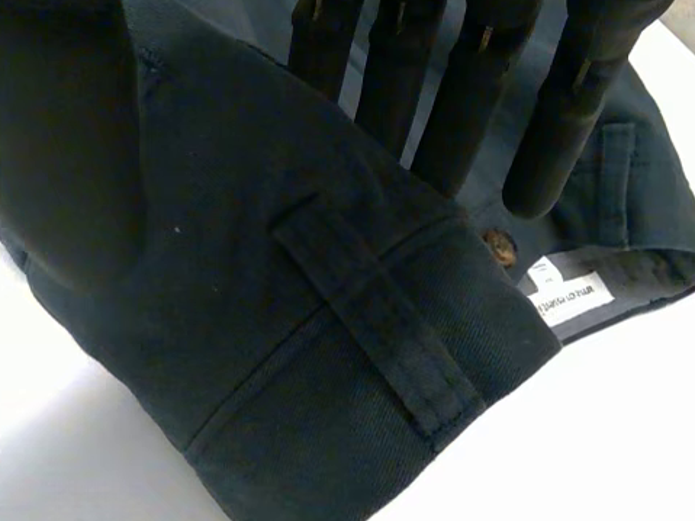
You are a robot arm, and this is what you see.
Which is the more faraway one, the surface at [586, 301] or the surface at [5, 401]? The surface at [586, 301]
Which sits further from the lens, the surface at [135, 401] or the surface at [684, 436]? The surface at [684, 436]
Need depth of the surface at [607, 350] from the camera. 27.3 centimeters
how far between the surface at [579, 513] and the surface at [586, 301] 10.8 centimeters
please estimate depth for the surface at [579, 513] 21.2 centimeters
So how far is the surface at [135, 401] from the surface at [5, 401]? 3.4 centimeters
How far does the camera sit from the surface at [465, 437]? 20.8 centimeters
